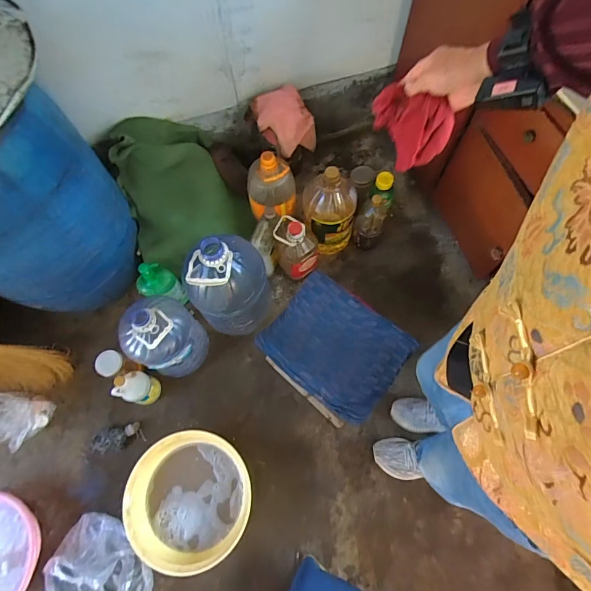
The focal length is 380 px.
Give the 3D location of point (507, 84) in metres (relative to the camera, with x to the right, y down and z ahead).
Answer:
(0.242, -0.241, 0.430)

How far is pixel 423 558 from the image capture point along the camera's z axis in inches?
39.96

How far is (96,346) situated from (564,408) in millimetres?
1353

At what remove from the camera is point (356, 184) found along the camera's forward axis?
1257 millimetres

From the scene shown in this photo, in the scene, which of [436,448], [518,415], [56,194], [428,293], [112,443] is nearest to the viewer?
[518,415]

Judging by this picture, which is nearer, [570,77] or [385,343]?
[570,77]

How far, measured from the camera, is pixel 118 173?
3.729 ft

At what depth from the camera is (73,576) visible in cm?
96.2

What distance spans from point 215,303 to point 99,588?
0.783m

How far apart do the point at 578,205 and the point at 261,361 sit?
107.9 cm

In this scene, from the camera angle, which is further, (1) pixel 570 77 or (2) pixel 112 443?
(2) pixel 112 443

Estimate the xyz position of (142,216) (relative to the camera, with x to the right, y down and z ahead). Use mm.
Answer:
(-469, -243, 1157)

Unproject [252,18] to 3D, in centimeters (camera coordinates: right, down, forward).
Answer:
(-12.0, -76.6, 104.4)

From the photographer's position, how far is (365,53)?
4.113 feet

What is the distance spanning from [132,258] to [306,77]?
0.823 m

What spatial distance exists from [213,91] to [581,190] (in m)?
1.206

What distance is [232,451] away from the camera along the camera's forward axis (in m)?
1.062

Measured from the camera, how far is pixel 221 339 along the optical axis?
1259 mm

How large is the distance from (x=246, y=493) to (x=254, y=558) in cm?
18.7

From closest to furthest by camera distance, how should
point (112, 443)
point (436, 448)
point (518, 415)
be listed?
point (518, 415) → point (436, 448) → point (112, 443)

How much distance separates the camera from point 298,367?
93.7cm

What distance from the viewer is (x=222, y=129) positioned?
51.99 inches

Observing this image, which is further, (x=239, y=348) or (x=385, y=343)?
(x=239, y=348)
